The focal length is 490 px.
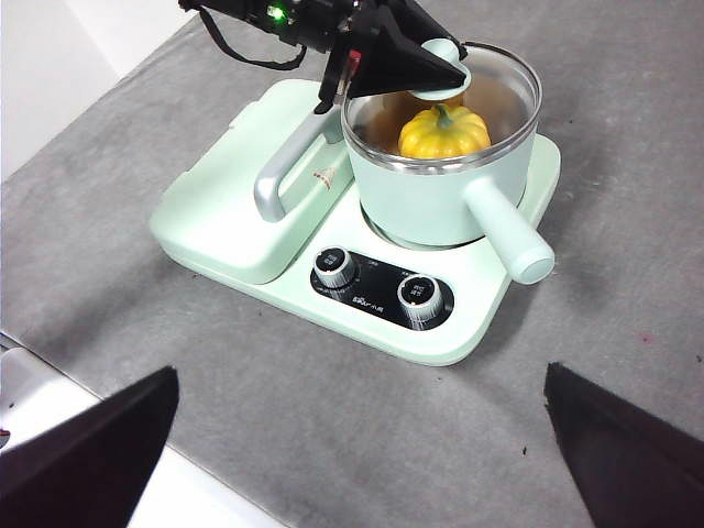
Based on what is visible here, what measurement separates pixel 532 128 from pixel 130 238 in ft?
1.647

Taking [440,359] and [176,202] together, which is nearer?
[440,359]

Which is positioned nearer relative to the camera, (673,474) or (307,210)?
(673,474)

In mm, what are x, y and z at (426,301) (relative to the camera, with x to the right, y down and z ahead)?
(50, 30, 377)

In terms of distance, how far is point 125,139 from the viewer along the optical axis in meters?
0.787

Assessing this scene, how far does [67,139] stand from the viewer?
836mm

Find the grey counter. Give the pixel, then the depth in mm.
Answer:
(616, 165), 502 mm

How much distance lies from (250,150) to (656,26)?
1.709 ft

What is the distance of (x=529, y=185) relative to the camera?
0.443 meters

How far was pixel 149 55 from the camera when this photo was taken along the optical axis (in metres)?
0.985

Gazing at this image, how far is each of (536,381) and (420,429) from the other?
0.099 meters

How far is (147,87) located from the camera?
87.6 cm

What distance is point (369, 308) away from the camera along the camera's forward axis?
1.335 feet

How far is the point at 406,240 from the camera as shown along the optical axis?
16.73 inches

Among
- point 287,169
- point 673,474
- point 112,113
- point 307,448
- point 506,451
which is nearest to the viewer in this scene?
point 673,474

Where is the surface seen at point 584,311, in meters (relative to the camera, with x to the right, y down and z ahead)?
(0.188, 0.042, 0.418)

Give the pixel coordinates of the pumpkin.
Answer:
(442, 131)

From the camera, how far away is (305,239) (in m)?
0.466

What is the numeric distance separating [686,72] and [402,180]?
0.413 m
